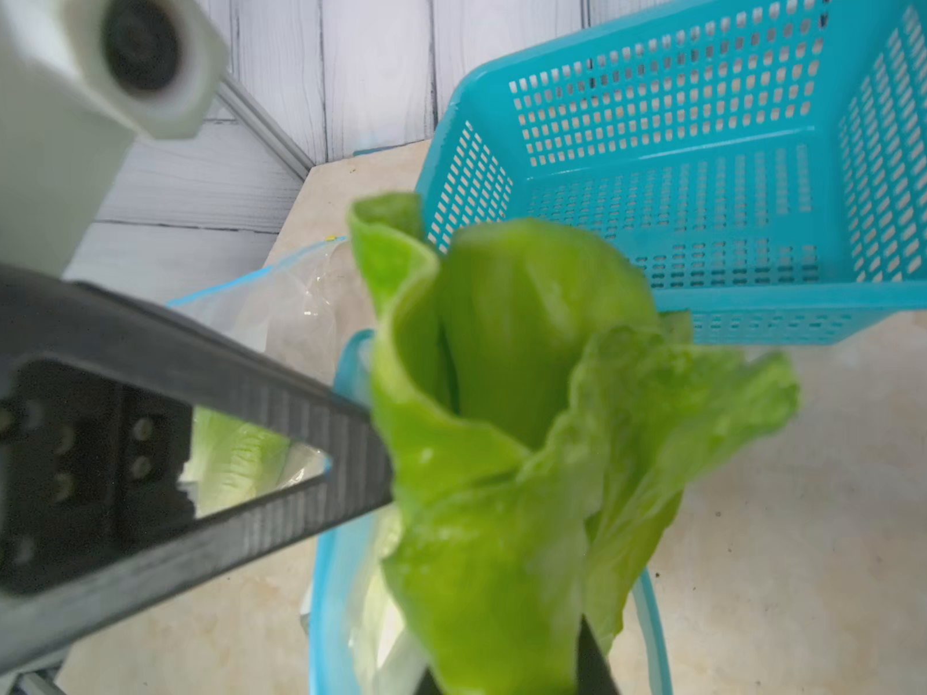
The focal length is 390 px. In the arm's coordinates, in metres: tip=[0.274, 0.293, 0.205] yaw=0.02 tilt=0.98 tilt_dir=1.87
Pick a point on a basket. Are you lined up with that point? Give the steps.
Basket: pixel (791, 148)
Spot straight below the gripper: (633, 583)
Gap right in the picture ≈ 0.168 m
Gap up in the picture ≈ 0.307 m
Picture right, in the arm's axes = (cos(yaw), sin(yaw)) = (cos(0.02), sin(0.02)) = (1.000, 0.020)
Picture up, in the arm's axes = (-sin(yaw), cos(yaw)) = (-0.020, 1.000)
Move = gap right × picture right + gap up × picture up = 0.168 × (1.000, 0.020) + 0.307 × (-0.020, 1.000) = (0.162, 0.310) m
Goal = tip + move = (0.274, 0.293) + (0.162, 0.310) = (0.436, 0.603) m
Length of the move = √(0.162² + 0.310²) = 0.350 m
Lined up (within 0.02 m)? 0.350 ≥ 0.02, so no
